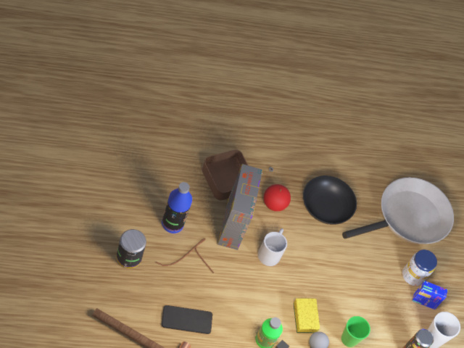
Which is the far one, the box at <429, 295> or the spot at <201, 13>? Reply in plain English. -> That would be the spot at <201, 13>.
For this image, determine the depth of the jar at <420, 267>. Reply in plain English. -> About 9.5ft.
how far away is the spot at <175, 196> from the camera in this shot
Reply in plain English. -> Depth: 9.1ft.
